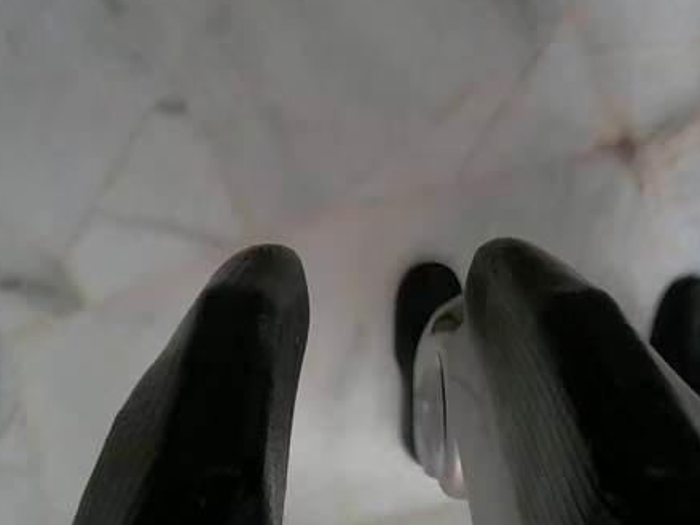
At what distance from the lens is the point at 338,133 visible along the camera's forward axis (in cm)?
66.5

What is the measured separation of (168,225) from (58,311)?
156 millimetres

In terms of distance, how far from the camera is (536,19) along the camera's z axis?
64.7cm

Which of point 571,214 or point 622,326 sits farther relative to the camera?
point 571,214

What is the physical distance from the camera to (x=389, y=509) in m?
0.689

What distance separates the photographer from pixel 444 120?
0.658 meters

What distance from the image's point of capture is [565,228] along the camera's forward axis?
65.9 cm

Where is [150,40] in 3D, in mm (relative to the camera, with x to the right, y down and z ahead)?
(-214, -238, 671)

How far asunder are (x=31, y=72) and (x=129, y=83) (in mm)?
123

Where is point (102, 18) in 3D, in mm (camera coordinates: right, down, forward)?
(-270, -266, 678)

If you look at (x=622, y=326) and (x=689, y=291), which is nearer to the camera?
(x=622, y=326)

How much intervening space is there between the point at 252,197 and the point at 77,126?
20.9cm

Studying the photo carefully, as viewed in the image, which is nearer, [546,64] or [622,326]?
[622,326]

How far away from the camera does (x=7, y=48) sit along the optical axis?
2.322ft

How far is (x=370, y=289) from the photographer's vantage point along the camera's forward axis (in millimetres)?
675

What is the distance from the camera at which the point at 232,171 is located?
67.5cm

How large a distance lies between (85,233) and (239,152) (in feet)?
0.628

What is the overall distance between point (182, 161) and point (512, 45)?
1.199 feet

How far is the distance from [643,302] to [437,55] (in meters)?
0.328

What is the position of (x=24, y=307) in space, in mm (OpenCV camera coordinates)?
(-358, 49, 701)

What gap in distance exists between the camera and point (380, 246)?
67.1 cm
